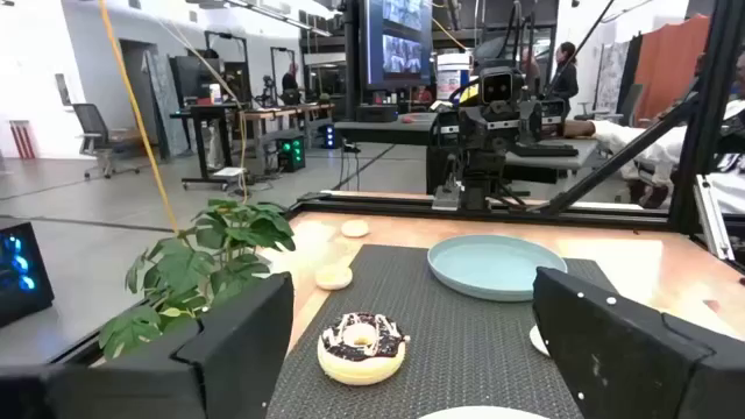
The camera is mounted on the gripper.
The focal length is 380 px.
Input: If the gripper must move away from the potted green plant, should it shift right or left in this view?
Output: Right.
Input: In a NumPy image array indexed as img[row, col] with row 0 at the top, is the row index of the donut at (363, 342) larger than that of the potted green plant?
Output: Yes.
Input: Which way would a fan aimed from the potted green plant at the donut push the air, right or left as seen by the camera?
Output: Right.
